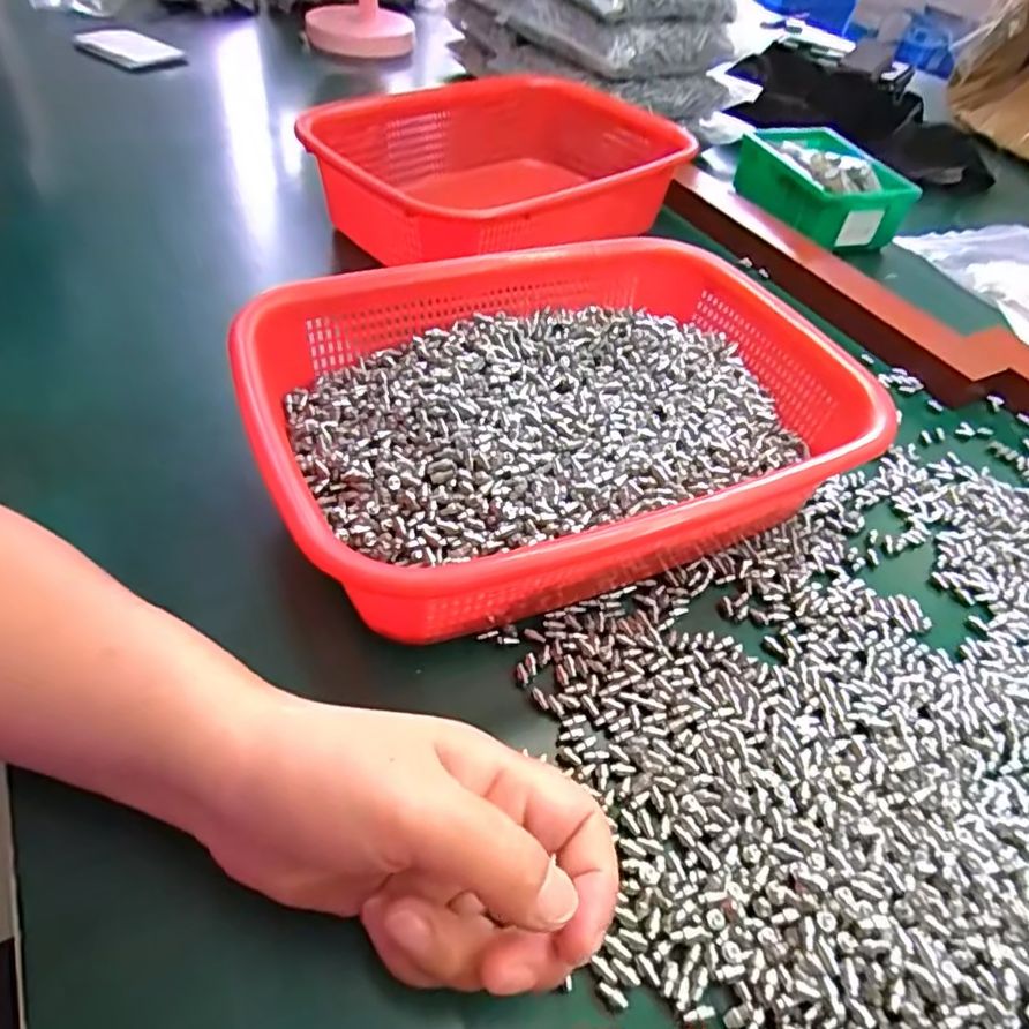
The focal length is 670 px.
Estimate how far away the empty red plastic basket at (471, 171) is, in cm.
54.5
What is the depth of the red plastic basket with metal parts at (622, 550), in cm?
34.4
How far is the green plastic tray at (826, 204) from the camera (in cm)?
62.6
